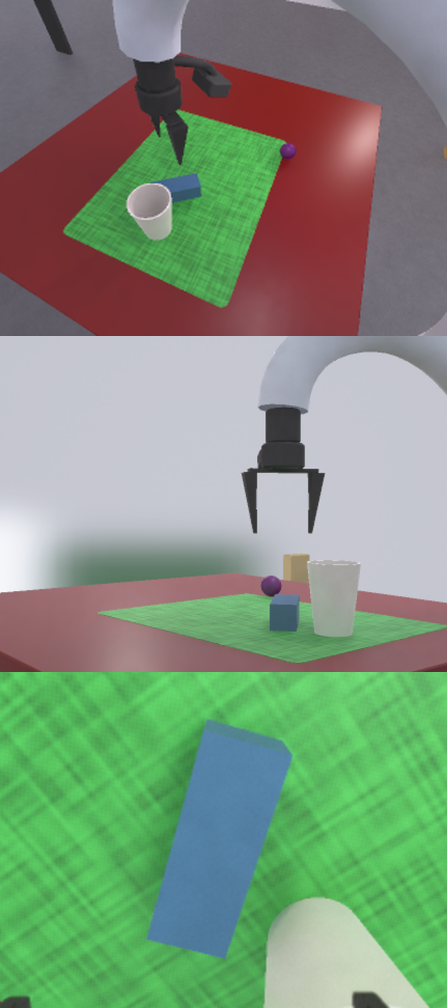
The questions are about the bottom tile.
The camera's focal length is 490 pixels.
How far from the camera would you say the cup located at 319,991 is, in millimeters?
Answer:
182 mm
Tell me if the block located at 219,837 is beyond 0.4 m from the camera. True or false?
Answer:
false
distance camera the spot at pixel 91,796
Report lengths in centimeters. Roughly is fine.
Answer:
24 cm
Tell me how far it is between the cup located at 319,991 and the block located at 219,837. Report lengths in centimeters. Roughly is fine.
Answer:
7 cm
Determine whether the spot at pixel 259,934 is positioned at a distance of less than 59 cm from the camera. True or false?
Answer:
true
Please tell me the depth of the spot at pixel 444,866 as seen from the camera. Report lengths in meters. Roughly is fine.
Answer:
0.26 m
